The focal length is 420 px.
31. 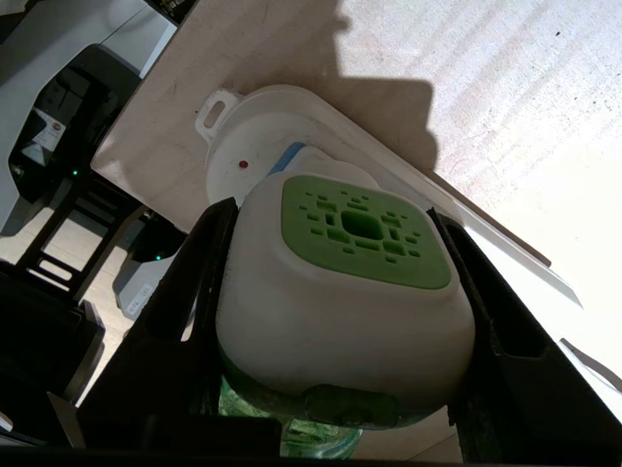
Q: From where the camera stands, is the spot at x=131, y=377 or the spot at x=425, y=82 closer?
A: spot at x=131, y=377
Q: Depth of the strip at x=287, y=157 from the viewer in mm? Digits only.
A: 145
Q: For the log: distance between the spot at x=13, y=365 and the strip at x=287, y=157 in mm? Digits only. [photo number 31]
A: 299
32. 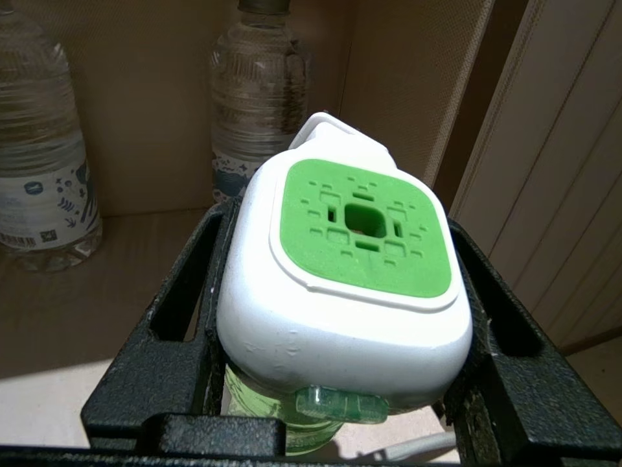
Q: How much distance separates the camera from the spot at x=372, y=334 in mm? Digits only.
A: 69
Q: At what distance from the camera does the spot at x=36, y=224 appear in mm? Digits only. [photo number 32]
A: 263
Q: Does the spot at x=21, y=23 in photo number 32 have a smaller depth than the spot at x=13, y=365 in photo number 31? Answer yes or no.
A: Yes
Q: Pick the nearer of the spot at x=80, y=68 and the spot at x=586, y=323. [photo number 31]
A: spot at x=586, y=323
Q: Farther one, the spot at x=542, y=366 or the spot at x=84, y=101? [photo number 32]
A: spot at x=84, y=101
